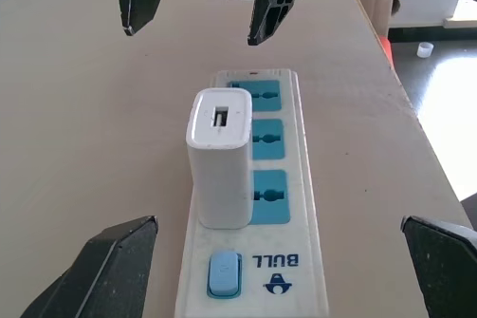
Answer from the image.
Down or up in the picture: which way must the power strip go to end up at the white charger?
Up
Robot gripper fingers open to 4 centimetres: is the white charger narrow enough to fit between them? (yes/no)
Yes
